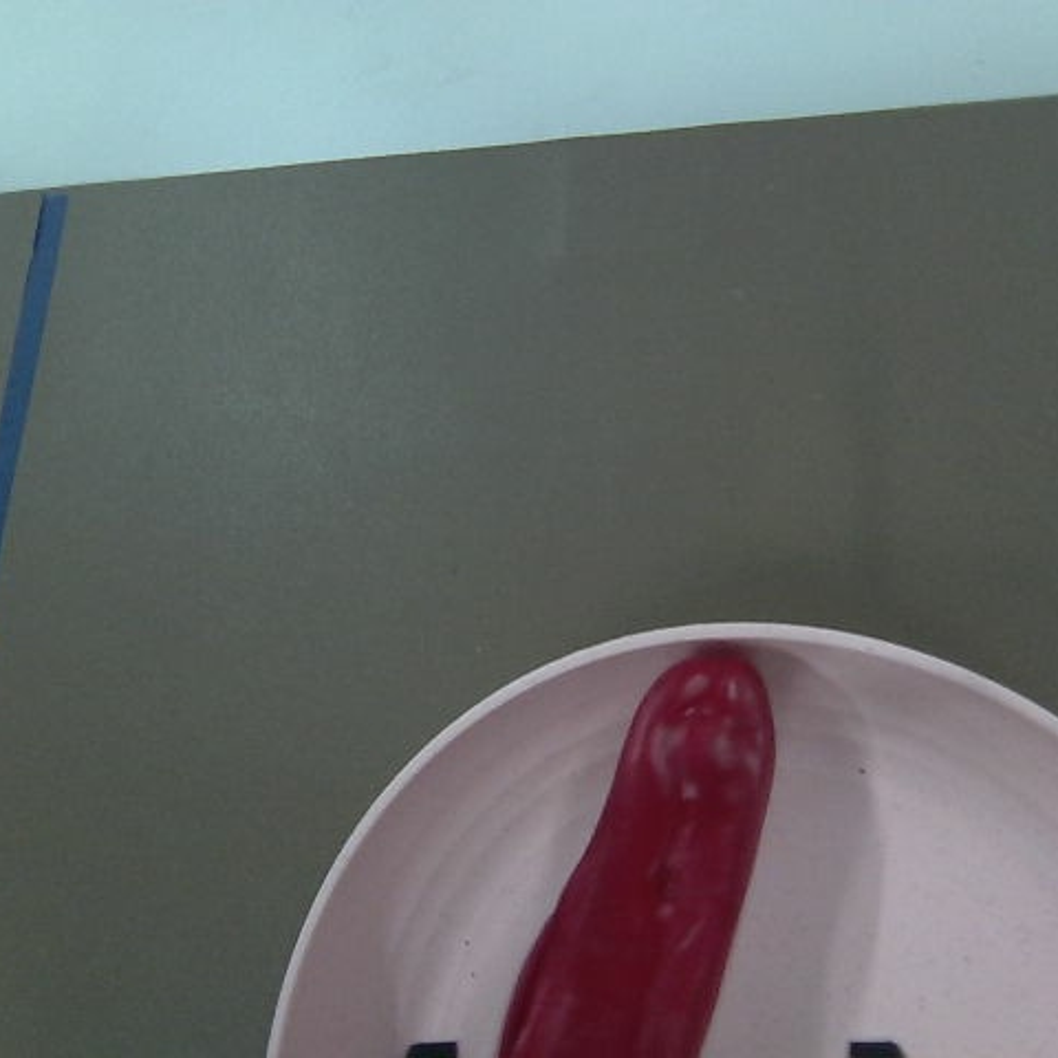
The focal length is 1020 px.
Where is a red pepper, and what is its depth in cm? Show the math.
Pixel: (620, 975)
Endpoints: (589, 844), (743, 895)
Size in pixels = √((743 - 589)² + (895 - 844)²) = 162 px
Physical size ≈ 3.2 cm
Depth = focal length × physical size / size in pixels = 1020 × 3.2 / 162 = 20.1 cm
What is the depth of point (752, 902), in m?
0.215
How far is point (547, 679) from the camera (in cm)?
21.3
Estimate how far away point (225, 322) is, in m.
0.297
